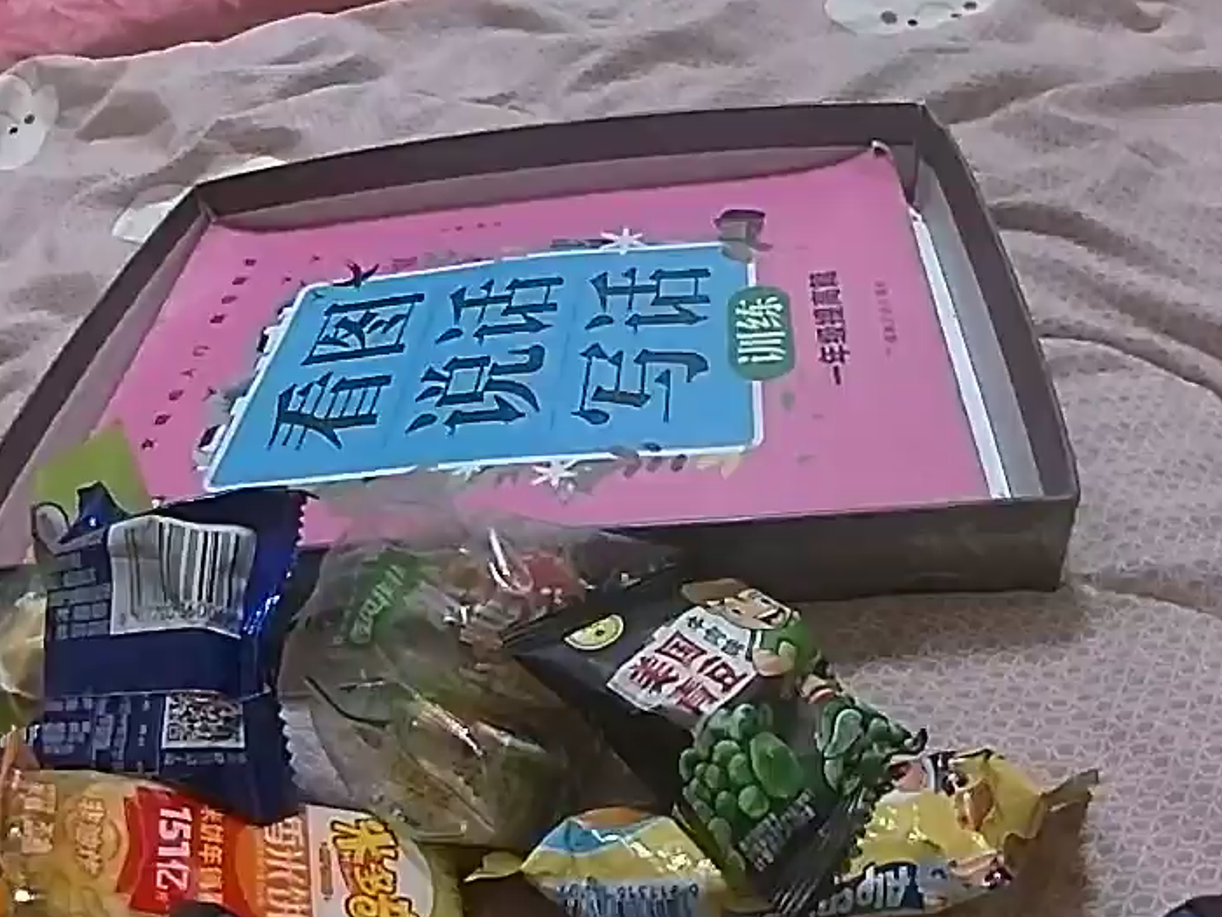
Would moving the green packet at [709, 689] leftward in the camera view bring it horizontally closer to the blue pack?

yes

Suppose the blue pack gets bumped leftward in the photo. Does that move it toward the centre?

no

